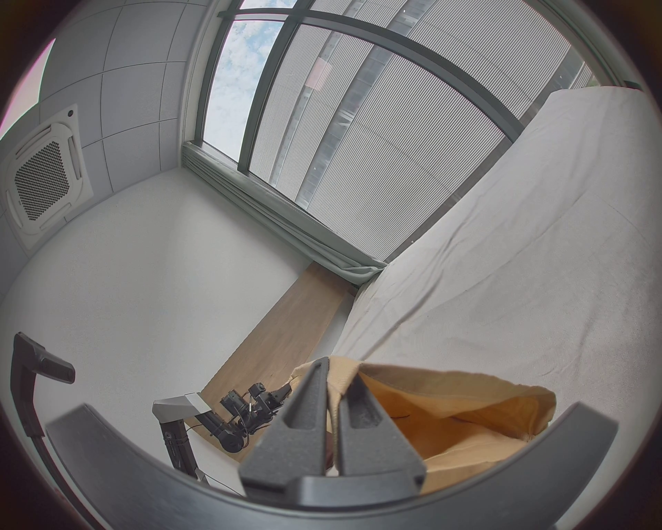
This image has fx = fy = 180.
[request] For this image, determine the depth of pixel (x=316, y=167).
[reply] Its depth is about 1263 millimetres.
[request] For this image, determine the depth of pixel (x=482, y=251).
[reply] Its depth is about 465 millimetres.
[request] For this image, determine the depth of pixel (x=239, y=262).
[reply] Its depth is about 1321 millimetres.
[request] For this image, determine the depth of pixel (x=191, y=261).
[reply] Its depth is about 1150 millimetres.
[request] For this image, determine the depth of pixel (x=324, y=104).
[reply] Its depth is about 976 millimetres.
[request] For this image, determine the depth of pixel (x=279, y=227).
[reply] Its depth is about 1486 millimetres.
